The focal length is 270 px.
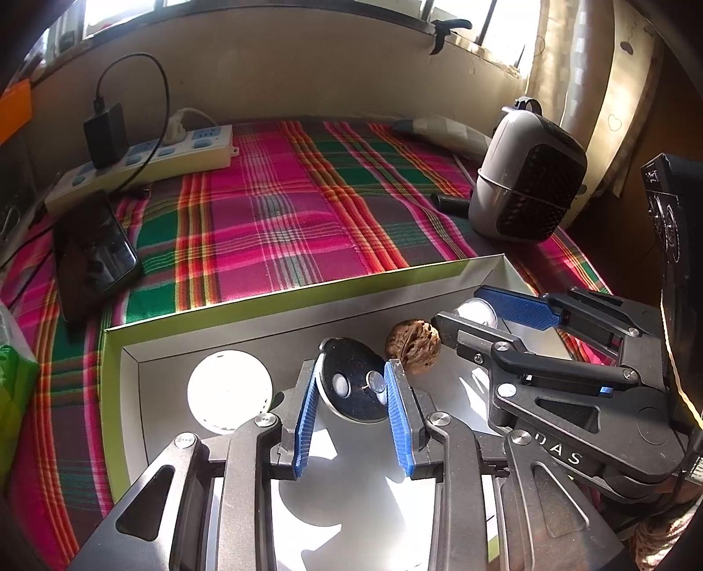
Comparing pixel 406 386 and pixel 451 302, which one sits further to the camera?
pixel 451 302

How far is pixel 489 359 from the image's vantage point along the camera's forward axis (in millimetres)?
107

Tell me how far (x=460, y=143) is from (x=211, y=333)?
41.1cm

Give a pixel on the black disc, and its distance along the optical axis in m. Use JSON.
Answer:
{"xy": [351, 382], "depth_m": 0.109}

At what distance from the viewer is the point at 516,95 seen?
40.8 centimetres

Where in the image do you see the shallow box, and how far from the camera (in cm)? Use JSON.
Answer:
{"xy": [281, 302], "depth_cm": 12.3}

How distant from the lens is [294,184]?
0.234 metres

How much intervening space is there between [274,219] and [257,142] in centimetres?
16.6

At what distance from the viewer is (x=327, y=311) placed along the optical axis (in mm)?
142

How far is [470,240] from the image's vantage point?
23.2 cm

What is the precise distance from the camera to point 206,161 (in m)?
0.220

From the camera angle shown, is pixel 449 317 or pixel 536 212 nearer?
pixel 449 317

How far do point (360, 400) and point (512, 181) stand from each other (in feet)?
0.668

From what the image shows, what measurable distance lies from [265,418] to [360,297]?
8.3cm

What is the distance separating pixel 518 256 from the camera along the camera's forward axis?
23.6 centimetres

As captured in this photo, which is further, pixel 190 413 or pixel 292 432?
pixel 190 413

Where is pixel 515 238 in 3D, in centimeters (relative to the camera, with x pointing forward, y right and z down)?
(22.8, 16.3, -6.0)

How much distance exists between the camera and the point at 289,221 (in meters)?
0.198

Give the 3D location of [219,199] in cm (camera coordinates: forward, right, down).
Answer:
(20.1, -11.3, -8.5)
